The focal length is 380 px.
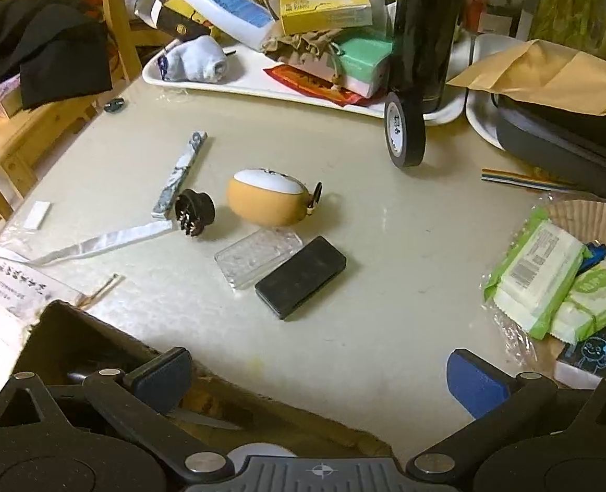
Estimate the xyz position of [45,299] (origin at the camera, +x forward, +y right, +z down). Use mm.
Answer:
(314, -248, 49)

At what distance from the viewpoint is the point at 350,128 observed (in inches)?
16.02

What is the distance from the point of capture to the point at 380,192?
1.166 feet

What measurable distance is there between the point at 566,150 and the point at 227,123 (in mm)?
354

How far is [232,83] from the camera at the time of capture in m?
0.465

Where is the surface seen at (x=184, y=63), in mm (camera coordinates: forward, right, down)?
(447, -153, -233)

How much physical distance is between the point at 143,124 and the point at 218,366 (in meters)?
0.322

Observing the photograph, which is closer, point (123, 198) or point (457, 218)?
point (457, 218)

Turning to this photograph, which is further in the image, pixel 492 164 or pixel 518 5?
pixel 518 5

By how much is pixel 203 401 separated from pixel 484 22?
808 mm

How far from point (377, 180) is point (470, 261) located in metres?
0.117

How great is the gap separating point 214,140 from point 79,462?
1.303ft

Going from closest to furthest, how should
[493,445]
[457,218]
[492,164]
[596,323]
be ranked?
[493,445]
[596,323]
[457,218]
[492,164]

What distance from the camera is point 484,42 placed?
0.494m

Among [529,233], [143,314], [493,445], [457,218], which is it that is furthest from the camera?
[457,218]

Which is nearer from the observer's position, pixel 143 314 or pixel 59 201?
pixel 143 314

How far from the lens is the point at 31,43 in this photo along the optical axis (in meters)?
0.549

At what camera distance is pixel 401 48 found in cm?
37.0

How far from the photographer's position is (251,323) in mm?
293

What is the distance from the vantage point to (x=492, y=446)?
59mm

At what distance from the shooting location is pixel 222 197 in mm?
365

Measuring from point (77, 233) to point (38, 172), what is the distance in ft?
1.341

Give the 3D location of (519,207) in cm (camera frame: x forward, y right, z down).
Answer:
(33.6, 20.8, -3.8)
